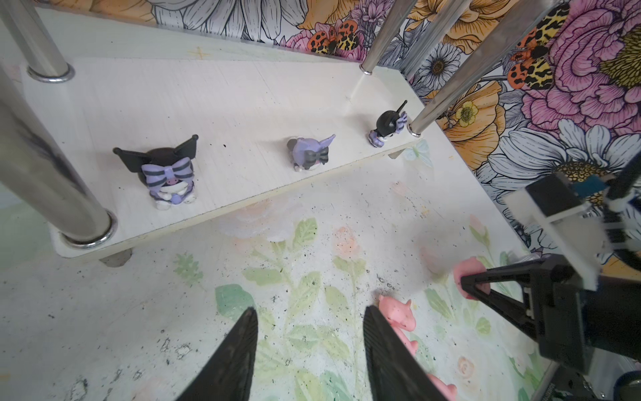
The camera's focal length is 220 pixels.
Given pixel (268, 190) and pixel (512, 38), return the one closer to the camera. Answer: pixel (268, 190)
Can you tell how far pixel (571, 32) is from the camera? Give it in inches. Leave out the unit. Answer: 18.4
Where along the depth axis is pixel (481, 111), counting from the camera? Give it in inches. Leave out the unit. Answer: 24.4
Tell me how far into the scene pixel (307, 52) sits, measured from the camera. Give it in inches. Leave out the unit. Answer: 23.2
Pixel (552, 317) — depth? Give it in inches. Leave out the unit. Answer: 7.6
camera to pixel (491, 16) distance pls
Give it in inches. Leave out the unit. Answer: 22.6
